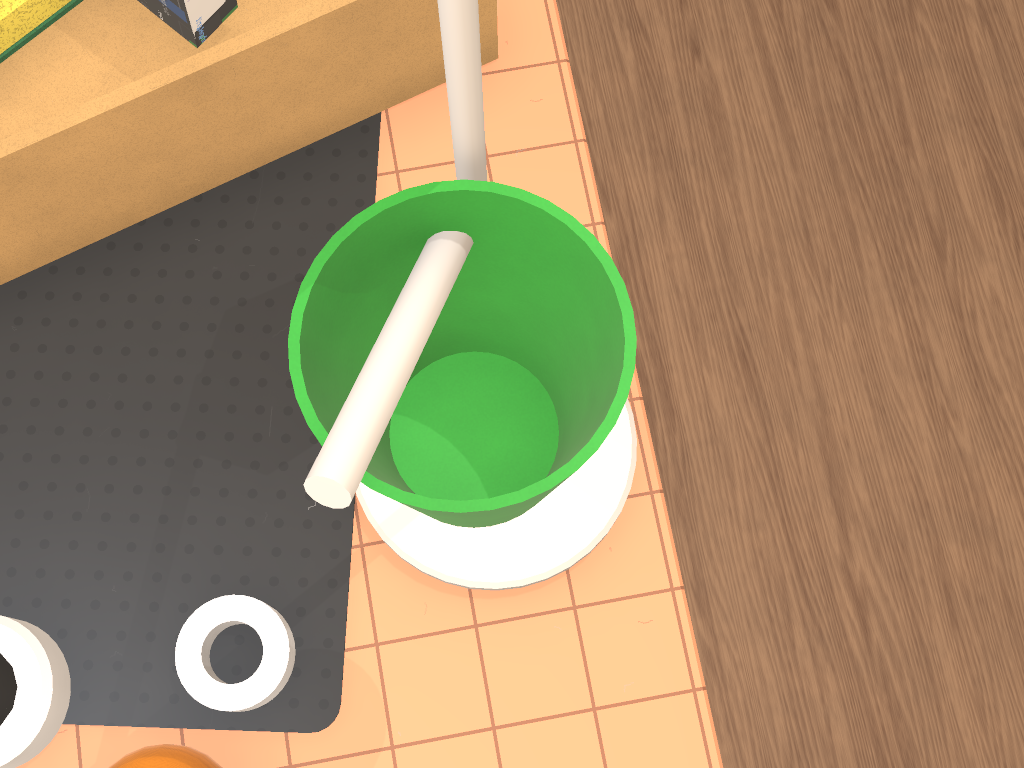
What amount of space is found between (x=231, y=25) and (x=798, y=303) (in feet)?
3.523

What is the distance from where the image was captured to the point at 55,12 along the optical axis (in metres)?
0.771

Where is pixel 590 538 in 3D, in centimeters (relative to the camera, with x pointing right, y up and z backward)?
(4.2, -8.2, -68.1)

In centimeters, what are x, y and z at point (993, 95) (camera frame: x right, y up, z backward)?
(66.6, 39.9, -177.2)

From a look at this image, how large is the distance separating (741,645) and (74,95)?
1.094 meters

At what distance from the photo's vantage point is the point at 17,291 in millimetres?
734

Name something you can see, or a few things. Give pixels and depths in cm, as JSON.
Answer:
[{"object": "cup", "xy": [486, 356], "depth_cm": 43.5}]

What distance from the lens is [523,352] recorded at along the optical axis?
424 millimetres

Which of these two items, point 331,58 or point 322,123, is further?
point 322,123

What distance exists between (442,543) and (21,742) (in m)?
0.231

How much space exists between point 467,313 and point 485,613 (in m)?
0.315

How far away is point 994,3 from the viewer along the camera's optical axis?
5.938ft

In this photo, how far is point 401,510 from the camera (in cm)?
68.5

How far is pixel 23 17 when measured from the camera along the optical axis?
753 mm

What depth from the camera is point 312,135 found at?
0.750m

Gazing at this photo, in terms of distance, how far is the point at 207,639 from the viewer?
0.668 meters

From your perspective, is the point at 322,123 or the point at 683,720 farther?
the point at 322,123

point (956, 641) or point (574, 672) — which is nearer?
point (574, 672)
